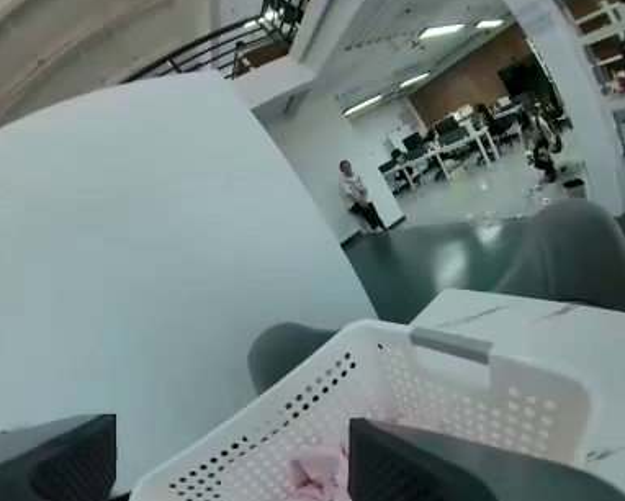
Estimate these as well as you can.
Between the basket at 431,382 and the spot at pixel 206,200, the lens is nearest to the basket at 431,382.
The picture puts the spot at pixel 246,423 at a depth of 23 centimetres.
Along the camera's viewing axis, the spot at pixel 228,315 is 128 centimetres out.
As far as I can tell, the spot at pixel 329,164 is 453 centimetres from the camera.
How much farther the spot at pixel 254,280 is than the spot at pixel 314,329 from the camera: 41 centimetres.
The spot at pixel 275,311 sits 139 centimetres from the camera.
The direct distance between the spot at pixel 254,280 and the basket at 431,382 works out to 119 centimetres.
